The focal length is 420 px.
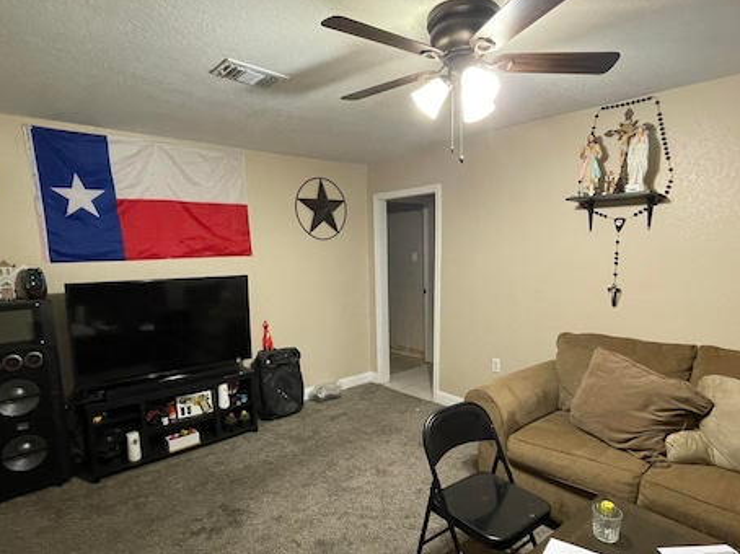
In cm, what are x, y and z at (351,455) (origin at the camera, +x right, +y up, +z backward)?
(-13, -132, -297)

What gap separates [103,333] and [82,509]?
3.54ft

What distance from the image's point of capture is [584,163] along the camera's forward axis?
2.80 meters

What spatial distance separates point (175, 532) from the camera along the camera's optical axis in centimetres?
218

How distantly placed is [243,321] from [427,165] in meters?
2.17

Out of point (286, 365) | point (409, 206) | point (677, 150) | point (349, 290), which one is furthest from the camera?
point (409, 206)

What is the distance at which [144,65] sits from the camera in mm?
2087

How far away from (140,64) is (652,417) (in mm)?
3021

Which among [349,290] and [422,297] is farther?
[422,297]

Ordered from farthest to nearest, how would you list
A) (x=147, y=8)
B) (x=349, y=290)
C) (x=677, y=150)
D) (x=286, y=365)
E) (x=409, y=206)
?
(x=409, y=206) > (x=349, y=290) > (x=286, y=365) > (x=677, y=150) > (x=147, y=8)

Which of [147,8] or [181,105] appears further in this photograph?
[181,105]

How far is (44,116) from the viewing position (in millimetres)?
2811

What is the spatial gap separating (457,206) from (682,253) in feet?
5.62

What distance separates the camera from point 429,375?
4905 millimetres

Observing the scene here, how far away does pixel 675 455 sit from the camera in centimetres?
188

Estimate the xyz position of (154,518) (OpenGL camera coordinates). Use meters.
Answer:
(-1.22, -1.38, -2.29)

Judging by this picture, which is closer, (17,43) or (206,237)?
(17,43)

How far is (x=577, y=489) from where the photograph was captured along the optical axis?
6.48 ft

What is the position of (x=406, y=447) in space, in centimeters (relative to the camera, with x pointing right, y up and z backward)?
(28, -131, -307)

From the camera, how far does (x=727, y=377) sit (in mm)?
2080

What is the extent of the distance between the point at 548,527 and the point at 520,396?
704mm

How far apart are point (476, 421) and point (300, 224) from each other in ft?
9.01

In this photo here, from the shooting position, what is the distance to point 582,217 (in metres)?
2.92
